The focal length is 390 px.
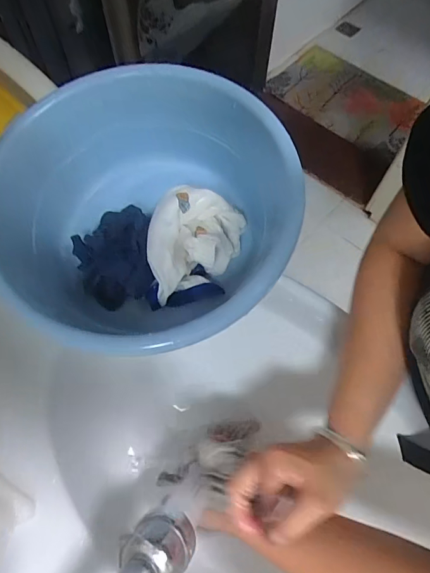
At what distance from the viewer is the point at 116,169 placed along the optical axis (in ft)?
1.847

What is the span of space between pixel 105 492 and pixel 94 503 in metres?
0.017

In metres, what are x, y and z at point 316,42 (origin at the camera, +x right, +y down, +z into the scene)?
(0.476, -1.142, 1.825)

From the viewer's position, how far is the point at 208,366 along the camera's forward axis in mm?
541

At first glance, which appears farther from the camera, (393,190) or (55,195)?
(393,190)

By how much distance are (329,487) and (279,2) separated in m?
1.982

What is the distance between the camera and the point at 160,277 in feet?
1.494

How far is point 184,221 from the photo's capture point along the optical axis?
0.475 metres

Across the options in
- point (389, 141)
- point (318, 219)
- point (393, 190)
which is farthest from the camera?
point (389, 141)

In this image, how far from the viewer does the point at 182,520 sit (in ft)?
1.093

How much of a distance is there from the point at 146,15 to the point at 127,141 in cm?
75.9

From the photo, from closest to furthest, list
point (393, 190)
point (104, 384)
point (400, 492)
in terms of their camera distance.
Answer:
point (400, 492) → point (104, 384) → point (393, 190)

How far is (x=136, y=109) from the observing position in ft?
1.588

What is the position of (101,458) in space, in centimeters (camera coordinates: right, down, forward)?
(-14.9, 22.5, 51.1)

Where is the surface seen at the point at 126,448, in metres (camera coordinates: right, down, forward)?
(-0.120, 0.219, 0.527)

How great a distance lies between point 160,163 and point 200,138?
0.080 m

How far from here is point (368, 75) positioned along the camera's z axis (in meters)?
2.069

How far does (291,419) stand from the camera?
1.751ft

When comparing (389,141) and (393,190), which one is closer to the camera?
(393,190)

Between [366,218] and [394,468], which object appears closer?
[394,468]

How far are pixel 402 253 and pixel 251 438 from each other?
327 mm

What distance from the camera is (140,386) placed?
0.531 meters

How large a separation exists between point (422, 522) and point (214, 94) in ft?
1.722
